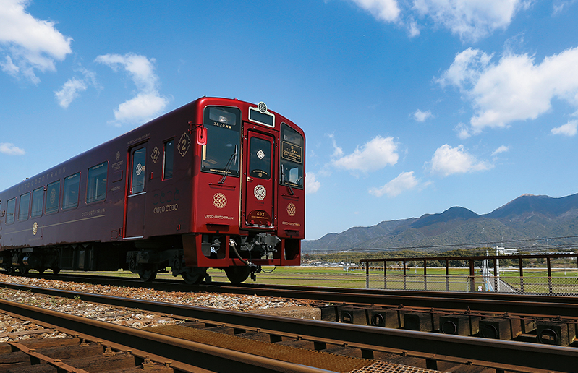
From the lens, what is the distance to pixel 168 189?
30.6 ft

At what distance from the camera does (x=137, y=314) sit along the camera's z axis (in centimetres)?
567

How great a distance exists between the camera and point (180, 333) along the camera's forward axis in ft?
13.5

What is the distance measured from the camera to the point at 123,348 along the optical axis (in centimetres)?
351

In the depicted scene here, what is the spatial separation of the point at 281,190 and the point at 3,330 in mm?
6667

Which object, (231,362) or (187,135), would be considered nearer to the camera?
(231,362)

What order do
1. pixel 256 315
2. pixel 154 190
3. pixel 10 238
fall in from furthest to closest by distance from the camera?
1. pixel 10 238
2. pixel 154 190
3. pixel 256 315

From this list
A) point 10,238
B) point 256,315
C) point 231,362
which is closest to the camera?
point 231,362

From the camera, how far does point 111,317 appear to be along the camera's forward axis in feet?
18.4

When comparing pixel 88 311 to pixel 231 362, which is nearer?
pixel 231 362

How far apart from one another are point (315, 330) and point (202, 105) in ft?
20.4

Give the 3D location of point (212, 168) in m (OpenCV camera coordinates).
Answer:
(-1.62, -0.37, 8.96)

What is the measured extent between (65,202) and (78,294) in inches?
269

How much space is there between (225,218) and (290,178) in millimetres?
2428

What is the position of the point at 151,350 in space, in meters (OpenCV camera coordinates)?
(-1.10, 1.32, 3.34)

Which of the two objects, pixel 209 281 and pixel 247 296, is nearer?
pixel 247 296

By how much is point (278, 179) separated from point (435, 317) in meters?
5.93

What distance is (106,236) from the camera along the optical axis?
36.5 ft

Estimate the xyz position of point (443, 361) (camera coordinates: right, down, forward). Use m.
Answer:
(1.08, 1.22, 2.95)

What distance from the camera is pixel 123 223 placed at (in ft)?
34.7

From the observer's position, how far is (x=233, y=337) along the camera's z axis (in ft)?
12.7

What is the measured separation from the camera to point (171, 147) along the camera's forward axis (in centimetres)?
952

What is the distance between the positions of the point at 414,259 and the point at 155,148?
680 cm
